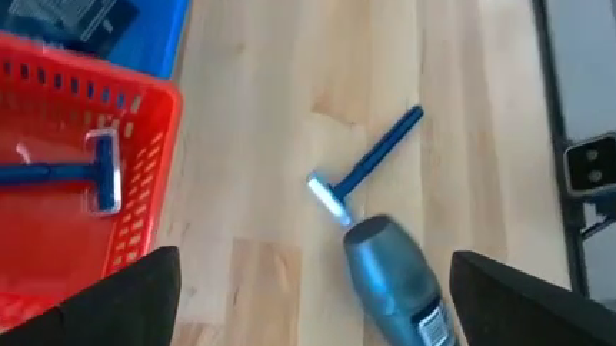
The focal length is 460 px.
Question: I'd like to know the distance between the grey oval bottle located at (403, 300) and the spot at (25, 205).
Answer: My estimate is 204 mm.

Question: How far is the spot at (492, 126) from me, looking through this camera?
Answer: Estimated at 386 mm.

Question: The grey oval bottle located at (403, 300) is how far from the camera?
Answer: About 258 mm from the camera.

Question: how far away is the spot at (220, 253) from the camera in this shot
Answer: Maybe 256 mm.

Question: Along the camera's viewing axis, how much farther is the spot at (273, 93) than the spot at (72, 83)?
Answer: 99 mm more distance.

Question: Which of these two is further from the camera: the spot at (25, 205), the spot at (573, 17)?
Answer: Probably the spot at (573, 17).

